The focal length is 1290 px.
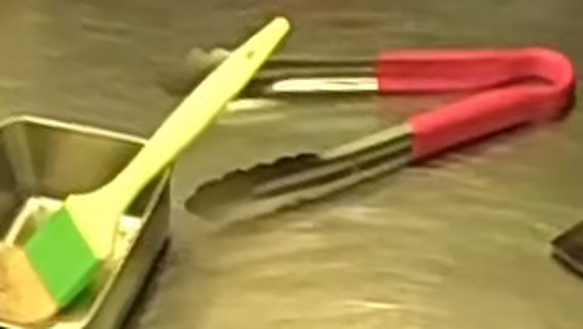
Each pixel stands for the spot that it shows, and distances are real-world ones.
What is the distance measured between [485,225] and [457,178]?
0.121 ft

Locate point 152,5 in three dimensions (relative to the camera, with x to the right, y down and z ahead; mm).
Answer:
(-92, -105, 851)

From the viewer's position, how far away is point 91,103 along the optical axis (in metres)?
0.792

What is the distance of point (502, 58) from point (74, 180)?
262 mm

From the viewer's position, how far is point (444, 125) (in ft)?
2.400

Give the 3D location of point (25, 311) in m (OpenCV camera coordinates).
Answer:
(-0.139, 0.077, 0.667)

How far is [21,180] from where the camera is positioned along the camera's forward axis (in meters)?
0.717

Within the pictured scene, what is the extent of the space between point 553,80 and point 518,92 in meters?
0.024

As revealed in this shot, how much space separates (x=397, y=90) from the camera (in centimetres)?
78.2

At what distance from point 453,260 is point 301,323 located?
0.088 m

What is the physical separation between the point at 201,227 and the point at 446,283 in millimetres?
135

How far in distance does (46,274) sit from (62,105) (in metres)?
0.157

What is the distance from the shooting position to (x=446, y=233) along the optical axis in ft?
2.296

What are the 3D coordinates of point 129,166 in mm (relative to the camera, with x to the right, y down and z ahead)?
(-85, 1, 676)

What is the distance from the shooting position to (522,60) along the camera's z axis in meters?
0.777

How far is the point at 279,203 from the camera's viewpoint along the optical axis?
0.707 meters

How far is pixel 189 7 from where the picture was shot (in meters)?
0.847

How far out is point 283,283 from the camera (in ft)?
2.204
